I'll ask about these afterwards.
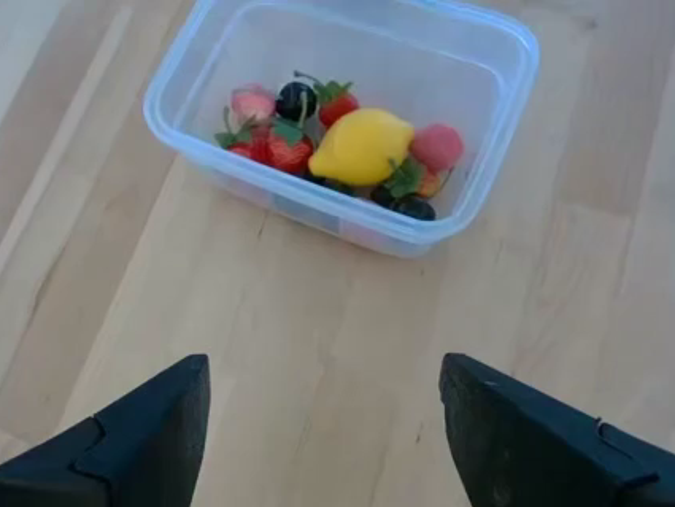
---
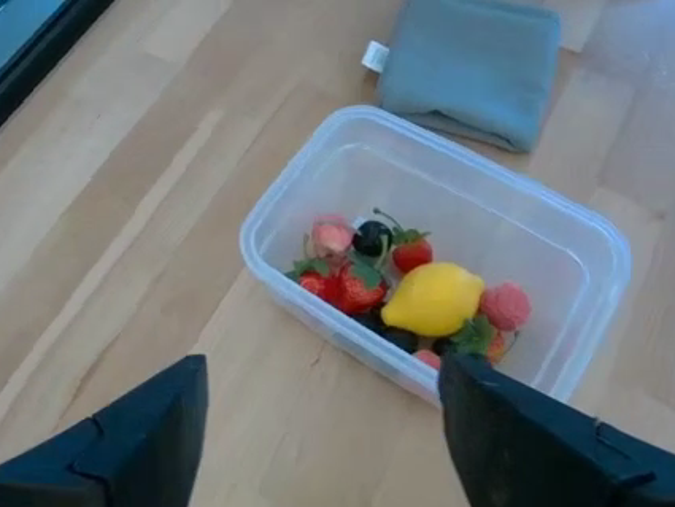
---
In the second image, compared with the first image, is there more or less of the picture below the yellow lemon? less
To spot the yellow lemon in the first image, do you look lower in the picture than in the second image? no
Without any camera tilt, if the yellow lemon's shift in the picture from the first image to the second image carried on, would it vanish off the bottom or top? bottom
